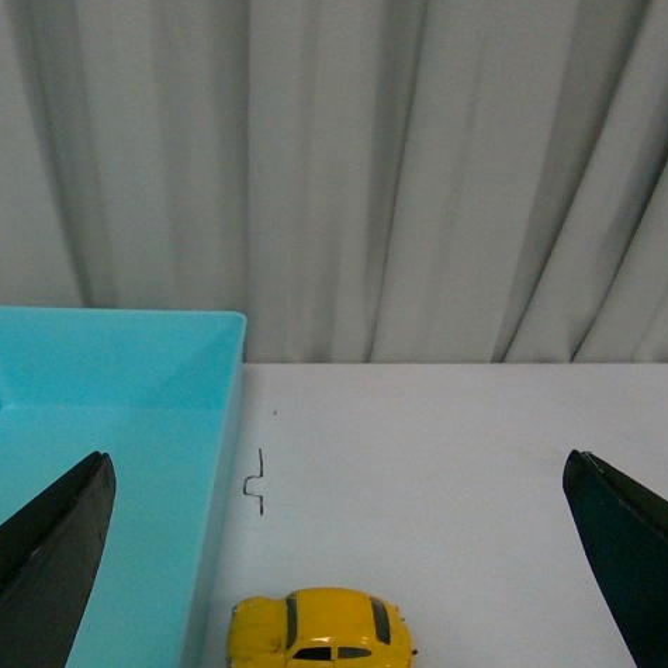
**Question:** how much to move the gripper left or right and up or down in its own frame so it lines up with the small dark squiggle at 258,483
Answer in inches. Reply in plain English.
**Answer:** Aligning the claw with the small dark squiggle at 258,483 in the end effector's frame takes 1.0 inches left and 9.9 inches down.

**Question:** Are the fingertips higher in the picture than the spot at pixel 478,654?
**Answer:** Yes.

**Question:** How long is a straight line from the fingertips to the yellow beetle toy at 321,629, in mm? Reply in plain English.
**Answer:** The yellow beetle toy at 321,629 lies roughly 237 millimeters from the fingertips.

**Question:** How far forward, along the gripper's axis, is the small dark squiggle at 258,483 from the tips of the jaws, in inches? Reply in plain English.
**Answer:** The forward distance from the fingertips along the approach axis to the small dark squiggle at 258,483 is 9.9 inches.

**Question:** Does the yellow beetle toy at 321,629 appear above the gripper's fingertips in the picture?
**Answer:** No.

